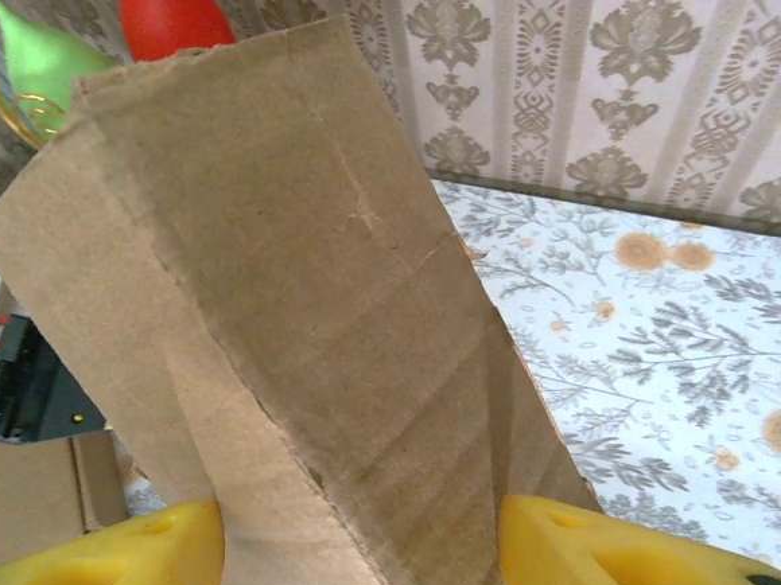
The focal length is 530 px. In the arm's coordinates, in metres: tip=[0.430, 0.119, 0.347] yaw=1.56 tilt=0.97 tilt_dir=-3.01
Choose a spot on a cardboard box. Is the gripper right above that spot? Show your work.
Cardboard box: pixel (310, 336)
Spot straight below the gripper: (360, 522)
Error right in the image ≈ 0.001 m
Error up in the image ≈ 0.020 m
Image right, in the arm's axes = (cos(yaw), sin(yaw)) = (cos(1.56), sin(1.56)) = (0.011, 1.000)
Image up, in the arm's axes = (-sin(yaw), cos(yaw)) = (-1.000, 0.011)
Move = error right · image right + error up · image up = 0.001 · (0.011, 1.000) + 0.020 · (-1.000, 0.011) = (-0.020, 0.001) m
Goal = tip + move = (0.430, 0.119) + (-0.020, 0.001) = (0.410, 0.120) m
Length of the move = √((-0.020)² + 0.001²) = 0.02002 m
Lined up (within 0.02 m)? 0.02002 ≥ 0.02, so no
